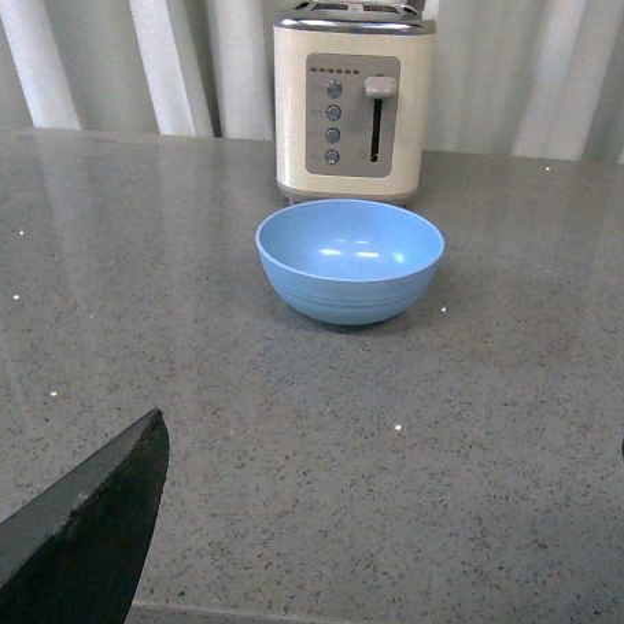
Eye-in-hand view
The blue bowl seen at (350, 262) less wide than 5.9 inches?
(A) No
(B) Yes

(B) Yes

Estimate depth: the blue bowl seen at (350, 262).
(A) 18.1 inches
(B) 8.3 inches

(A) 18.1 inches

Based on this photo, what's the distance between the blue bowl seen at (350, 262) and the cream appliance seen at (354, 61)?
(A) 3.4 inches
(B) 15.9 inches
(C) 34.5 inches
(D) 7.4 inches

(D) 7.4 inches

